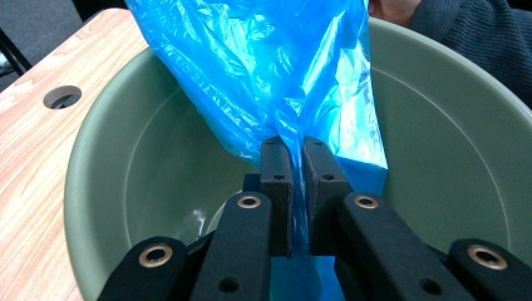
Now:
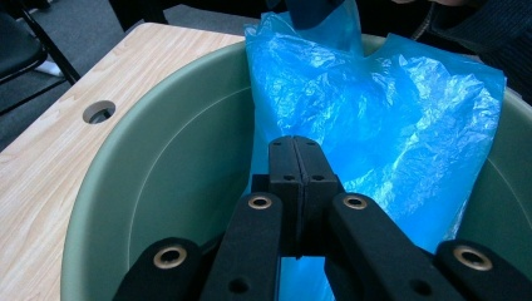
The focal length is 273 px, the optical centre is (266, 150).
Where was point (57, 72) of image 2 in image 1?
[2, 63]
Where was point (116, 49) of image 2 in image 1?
[79, 33]
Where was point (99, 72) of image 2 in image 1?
[61, 55]
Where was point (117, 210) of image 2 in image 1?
[111, 165]
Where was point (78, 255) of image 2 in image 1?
[79, 199]
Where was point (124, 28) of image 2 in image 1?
[83, 17]
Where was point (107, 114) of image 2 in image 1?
[71, 99]
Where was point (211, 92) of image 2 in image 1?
hidden
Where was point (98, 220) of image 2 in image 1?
[95, 170]
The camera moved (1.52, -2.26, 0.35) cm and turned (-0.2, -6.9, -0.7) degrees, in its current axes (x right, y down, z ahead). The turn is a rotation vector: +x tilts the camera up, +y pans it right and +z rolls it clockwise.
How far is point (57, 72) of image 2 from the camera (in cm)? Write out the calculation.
In image 1: (2, 63)
Lens distortion: small
With the camera's turn undone = (2, 63) rotated by (0.2, 6.9, 0.7) degrees = (60, 68)
Parallax in y = 68 - 72 = -4 px, too small to triangulate
Depth by eye: about 137.1 cm
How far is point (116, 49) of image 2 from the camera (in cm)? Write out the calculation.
In image 1: (79, 33)
Lens distortion: small
With the camera's turn undone = (79, 33) rotated by (0.2, 6.9, 0.7) degrees = (125, 38)
Parallax in y = 38 - 49 = -11 px
Pixels from centre = 38 - 150 = -112 px
Depth = (focal length * move down - pixels from centre * move ahead) / parallax = (273 * (-2.26) - (-112) * 0.35) / (-11) = (-616.98 - (-39.2)) / (-11) = -577.78 / (-11) = 52.5 cm
